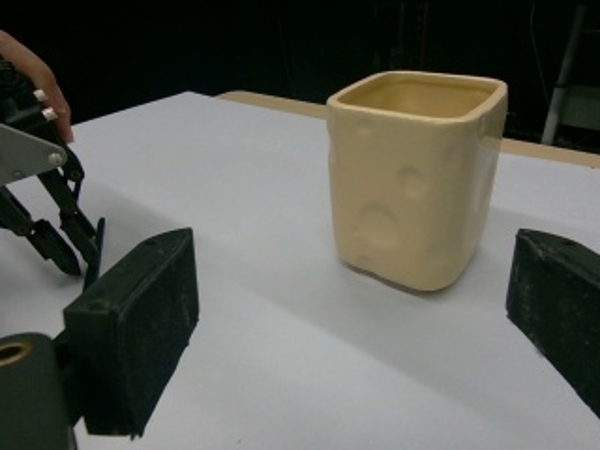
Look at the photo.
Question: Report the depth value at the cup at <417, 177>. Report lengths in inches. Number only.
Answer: 7.8

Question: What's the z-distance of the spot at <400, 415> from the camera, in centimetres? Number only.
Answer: 18.4

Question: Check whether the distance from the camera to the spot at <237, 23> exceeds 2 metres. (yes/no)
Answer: no

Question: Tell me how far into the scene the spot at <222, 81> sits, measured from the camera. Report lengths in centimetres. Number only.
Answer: 170.6

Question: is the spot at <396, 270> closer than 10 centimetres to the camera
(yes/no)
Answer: no

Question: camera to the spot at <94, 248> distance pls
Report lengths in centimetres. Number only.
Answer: 28.3

